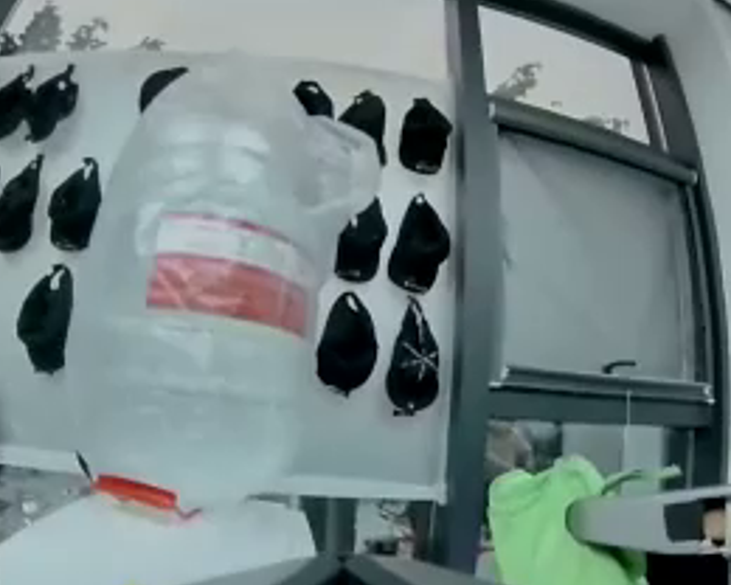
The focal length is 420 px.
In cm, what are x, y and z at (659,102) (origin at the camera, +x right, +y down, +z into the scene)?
(122.9, -81.9, 155.6)

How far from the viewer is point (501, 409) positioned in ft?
3.328

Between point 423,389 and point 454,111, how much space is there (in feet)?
2.746

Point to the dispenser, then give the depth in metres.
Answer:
[167,549], 0.309 metres

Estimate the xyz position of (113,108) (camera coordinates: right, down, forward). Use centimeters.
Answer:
(-73.9, -57.1, 111.6)

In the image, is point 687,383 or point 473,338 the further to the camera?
point 687,383

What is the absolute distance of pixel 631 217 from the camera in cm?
127.7

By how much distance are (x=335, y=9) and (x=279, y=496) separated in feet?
5.128

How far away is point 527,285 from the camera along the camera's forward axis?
1127mm

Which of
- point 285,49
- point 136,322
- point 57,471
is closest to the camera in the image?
point 136,322

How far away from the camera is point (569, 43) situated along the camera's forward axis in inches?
61.00

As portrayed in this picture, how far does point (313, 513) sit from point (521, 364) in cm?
65.4

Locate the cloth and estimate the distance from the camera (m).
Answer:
[560, 538], 0.211 m

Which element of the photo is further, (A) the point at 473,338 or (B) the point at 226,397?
(A) the point at 473,338

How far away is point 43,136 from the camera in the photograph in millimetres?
1039

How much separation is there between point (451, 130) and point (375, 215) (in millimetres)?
379

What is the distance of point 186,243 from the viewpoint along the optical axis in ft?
1.267

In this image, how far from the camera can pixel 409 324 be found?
1.069 m

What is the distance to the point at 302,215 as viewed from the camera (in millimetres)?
459
